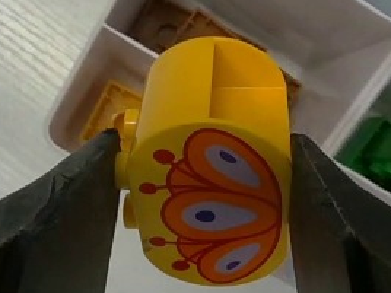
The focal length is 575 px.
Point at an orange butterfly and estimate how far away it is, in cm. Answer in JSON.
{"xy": [212, 124], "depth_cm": 12.1}
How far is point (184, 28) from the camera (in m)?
0.283
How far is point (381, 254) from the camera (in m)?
0.073
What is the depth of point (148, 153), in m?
0.127
